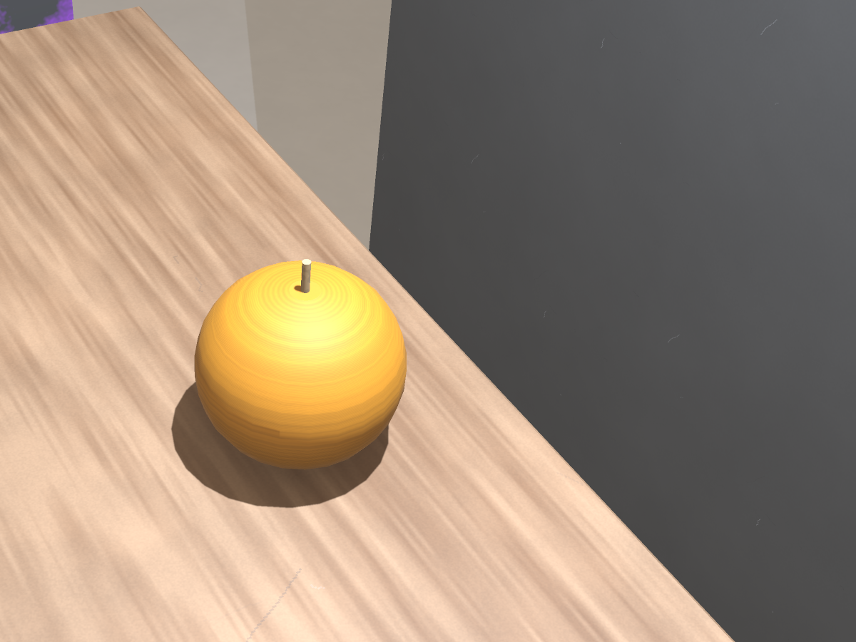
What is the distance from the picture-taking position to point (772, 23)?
0.468 meters

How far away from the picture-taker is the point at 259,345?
0.351 meters

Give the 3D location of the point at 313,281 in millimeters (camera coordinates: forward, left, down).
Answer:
(364, 32, -11)

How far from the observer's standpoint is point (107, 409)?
0.396 meters

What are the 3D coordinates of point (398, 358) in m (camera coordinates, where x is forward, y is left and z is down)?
(0.368, 0.008, 0.011)

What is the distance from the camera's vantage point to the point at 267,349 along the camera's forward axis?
0.350m

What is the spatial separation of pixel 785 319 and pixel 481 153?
203 millimetres

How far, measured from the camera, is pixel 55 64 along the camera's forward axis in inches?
21.27

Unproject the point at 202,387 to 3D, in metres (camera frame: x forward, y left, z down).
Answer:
(0.364, 0.063, 0.019)

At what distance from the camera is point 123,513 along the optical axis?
367 millimetres

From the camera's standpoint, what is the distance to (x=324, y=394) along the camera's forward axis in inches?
13.81

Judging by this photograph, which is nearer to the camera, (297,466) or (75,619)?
(75,619)

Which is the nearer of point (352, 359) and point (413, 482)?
point (352, 359)

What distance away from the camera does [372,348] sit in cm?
35.8

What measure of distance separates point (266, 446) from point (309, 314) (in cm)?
3.9

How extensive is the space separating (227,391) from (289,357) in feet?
0.068

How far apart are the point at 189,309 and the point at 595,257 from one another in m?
0.230

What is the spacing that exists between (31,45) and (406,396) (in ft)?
0.832

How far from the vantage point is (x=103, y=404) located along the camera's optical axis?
15.67 inches

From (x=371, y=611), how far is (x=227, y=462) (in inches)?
2.64
